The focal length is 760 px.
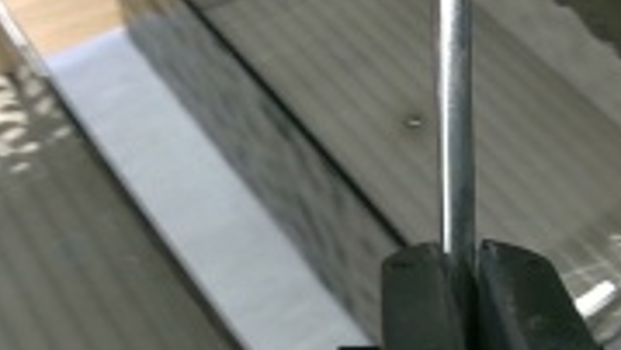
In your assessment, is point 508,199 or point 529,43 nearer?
point 508,199

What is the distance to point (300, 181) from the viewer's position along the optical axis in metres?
0.248

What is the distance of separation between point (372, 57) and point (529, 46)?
2.92 inches

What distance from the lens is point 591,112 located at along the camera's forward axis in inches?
12.79

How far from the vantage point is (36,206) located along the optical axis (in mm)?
304

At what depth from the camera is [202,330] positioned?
0.864 feet

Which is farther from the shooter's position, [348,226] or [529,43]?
[529,43]

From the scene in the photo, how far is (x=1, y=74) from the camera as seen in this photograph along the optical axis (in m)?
0.349

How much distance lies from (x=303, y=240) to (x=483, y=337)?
0.613 feet

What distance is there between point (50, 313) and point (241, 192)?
8.4cm

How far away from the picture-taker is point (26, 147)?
32.2 centimetres

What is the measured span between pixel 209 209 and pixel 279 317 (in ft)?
0.185

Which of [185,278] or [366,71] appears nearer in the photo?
[185,278]

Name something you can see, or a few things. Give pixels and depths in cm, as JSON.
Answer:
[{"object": "stick", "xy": [452, 64], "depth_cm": 10.0}]

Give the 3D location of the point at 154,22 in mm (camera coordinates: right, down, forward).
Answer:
(-60, -59, 313)

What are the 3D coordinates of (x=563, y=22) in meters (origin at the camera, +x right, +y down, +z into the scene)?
(0.112, -0.067, 0.329)

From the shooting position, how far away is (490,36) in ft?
1.181

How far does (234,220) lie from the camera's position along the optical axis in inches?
11.73
